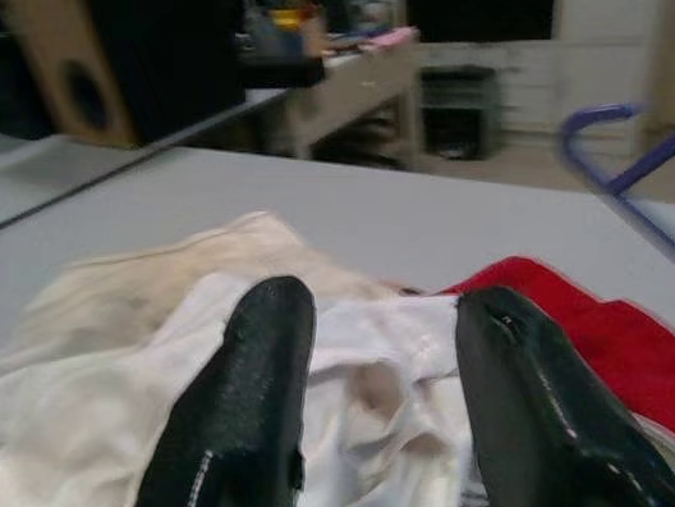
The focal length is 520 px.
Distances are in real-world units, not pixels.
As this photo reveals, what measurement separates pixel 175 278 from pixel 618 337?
13.32 inches

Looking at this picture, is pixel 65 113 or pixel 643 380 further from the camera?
pixel 65 113

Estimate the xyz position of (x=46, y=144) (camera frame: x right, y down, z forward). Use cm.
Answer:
(-53.2, -19.9, 95.8)

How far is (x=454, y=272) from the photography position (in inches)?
17.70

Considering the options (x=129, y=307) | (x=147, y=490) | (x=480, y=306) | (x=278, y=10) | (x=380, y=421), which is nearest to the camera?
(x=147, y=490)

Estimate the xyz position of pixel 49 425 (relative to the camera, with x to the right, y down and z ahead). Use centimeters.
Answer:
(-13.7, 8.2, 24.6)

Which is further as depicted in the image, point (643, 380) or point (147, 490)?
point (643, 380)

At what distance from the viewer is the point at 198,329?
0.26 meters

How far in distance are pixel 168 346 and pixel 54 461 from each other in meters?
0.07

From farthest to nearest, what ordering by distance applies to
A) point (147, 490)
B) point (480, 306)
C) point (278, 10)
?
point (278, 10) → point (480, 306) → point (147, 490)

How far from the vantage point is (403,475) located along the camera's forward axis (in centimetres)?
20.5

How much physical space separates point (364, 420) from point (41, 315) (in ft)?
1.05

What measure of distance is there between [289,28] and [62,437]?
1048 millimetres

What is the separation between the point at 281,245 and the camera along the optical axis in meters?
0.49

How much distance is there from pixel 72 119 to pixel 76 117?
0.055ft

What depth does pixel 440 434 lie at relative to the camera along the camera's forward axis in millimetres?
212

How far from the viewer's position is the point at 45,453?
0.781 ft

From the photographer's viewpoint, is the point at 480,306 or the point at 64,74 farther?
the point at 64,74

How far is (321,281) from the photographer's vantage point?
39.8cm

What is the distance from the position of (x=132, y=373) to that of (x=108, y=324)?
0.14m

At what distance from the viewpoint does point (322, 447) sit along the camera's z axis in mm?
200

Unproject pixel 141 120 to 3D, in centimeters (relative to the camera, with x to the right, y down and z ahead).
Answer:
(-31.6, -21.2, 84.5)

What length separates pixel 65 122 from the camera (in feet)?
3.09
